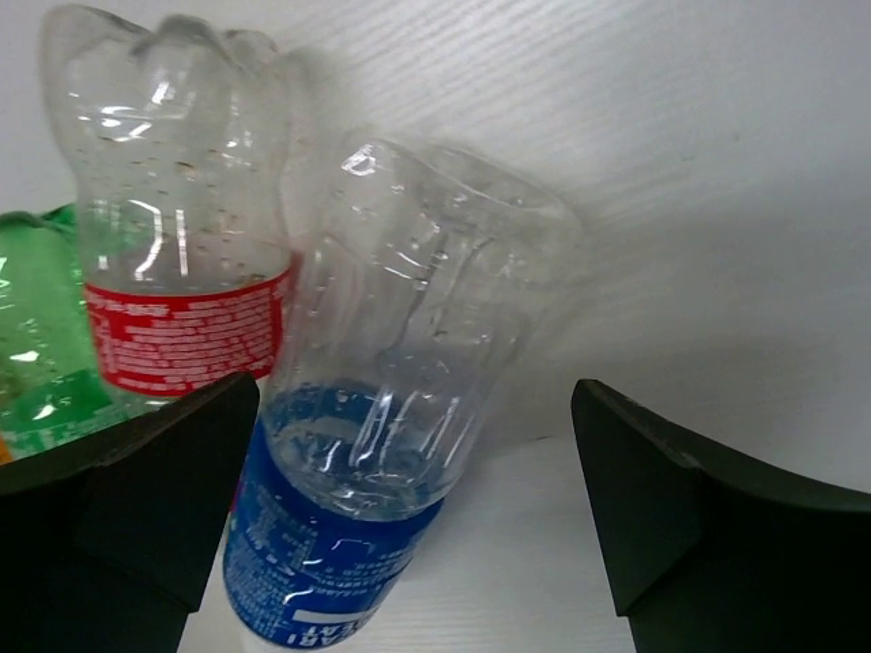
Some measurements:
Q1. Camera view: the red label left or right of the gripper?
A1. left

Q2. Camera view: the green bottle left or right of the gripper?
A2. left

Q3. Tell me the along-axis distance from the gripper's tips to the green bottle. Use centimeters.
A3. 1.8

Q4. In the direction the gripper is pointing, how far off is the red label in centimeters?
A4. 0.9

